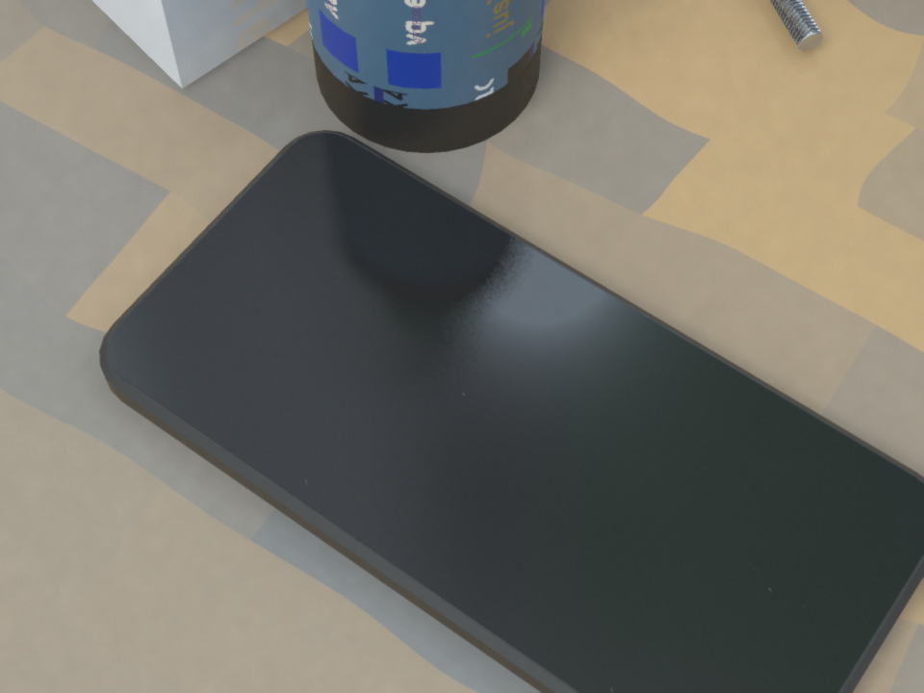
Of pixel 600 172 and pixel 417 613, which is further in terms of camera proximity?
pixel 600 172

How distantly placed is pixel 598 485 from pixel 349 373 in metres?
0.051

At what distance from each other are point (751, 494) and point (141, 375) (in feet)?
0.379

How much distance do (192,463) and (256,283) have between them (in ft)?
0.123

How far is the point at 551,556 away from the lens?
0.917 feet

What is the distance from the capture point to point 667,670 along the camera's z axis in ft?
0.883

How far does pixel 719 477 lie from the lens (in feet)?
0.942

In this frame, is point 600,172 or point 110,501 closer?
point 110,501

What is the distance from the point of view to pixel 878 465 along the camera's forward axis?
28.8 cm

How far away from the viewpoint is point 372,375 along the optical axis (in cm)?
29.7

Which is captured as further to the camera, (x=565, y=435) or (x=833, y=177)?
(x=833, y=177)

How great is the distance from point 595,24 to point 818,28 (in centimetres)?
5.0

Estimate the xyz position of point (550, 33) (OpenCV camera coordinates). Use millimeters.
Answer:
(20, -70, 350)

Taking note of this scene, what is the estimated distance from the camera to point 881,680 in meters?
0.277

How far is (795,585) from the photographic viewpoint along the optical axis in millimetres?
277

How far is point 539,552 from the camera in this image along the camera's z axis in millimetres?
280

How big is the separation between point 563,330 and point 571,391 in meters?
0.013

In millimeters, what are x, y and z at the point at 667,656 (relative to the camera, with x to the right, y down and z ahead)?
(35, 53, 270)

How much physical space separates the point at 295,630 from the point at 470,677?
0.032 meters

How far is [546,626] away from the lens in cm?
27.3

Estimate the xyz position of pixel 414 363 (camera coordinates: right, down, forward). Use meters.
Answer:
(-0.009, 0.003, 0.299)
